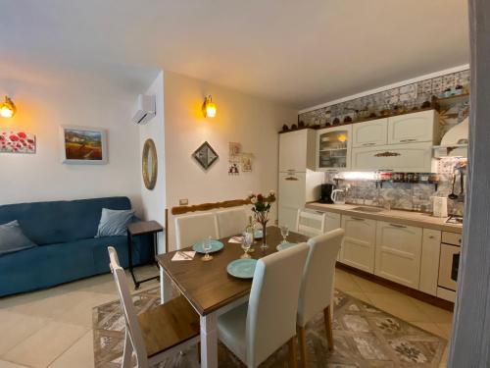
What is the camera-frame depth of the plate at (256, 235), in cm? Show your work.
Edges: (242, 234), (262, 233)
True size across the view: about 19.5 cm
Size in the image = sqrt((262 - 242)^2 + (234 - 233)^2) = 20 px
Focal length: about 210 px
Depth = focal length * true size / size in the image = 210 * 19.5 / 20 = 204.8 cm
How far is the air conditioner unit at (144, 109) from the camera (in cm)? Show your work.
Edges: (144, 94), (144, 123)
True size across the view: about 35.6 cm
Size in the image = 123 - 94 = 29 px
Depth = focal length * true size / size in the image = 210 * 35.6 / 29 = 257.8 cm
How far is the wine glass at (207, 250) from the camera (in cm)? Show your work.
Edges: (209, 236), (209, 260)
True size across the view: about 18.2 cm
Size in the image = 260 - 236 = 24 px
Depth = focal length * true size / size in the image = 210 * 18.2 / 24 = 159.2 cm
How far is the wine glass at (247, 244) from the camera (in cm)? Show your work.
Edges: (248, 231), (246, 258)
True size across the view: about 20.3 cm
Size in the image = sqrt((248 - 246)^2 + (258 - 231)^2) = 27 px
Depth = focal length * true size / size in the image = 210 * 20.3 / 27 = 157.9 cm
